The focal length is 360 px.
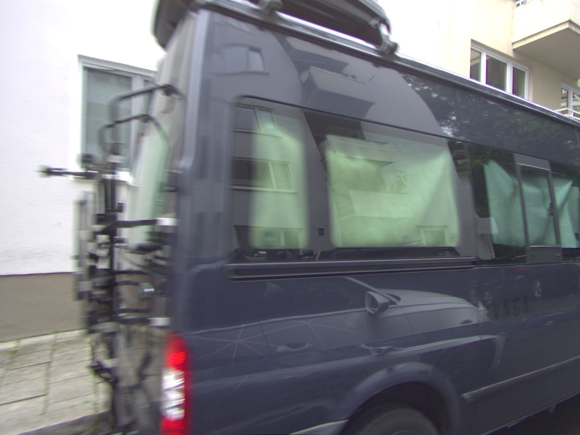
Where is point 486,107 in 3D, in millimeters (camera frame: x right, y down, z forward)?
(1179, -635, 2174)

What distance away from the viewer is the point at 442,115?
6.01 feet

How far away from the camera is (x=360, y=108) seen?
5.20ft

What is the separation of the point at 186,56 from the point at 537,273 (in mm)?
2191

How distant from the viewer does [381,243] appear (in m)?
1.56

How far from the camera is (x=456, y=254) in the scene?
1.78m

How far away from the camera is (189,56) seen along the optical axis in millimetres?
1214

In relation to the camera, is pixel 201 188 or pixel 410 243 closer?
pixel 201 188

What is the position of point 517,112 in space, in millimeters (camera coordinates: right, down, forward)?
(1386, -616, 2212)

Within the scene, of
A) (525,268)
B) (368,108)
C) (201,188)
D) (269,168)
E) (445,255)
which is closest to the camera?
(201,188)

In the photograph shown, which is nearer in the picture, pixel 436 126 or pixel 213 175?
pixel 213 175

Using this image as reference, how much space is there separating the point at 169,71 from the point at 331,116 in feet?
2.26

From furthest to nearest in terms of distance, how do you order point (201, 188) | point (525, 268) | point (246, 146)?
point (525, 268), point (246, 146), point (201, 188)

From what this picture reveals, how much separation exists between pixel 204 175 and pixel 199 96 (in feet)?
0.88

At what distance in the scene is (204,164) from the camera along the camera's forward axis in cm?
117

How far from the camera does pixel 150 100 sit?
159 centimetres

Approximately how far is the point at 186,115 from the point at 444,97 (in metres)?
1.44

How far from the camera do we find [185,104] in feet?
3.91

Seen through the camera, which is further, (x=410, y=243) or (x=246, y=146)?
(x=410, y=243)

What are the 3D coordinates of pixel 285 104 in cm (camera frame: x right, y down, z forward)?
(-2, -42, 138)

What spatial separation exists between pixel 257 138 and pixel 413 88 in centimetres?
88

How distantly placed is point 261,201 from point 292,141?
0.30 metres

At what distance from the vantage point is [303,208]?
1.45 meters
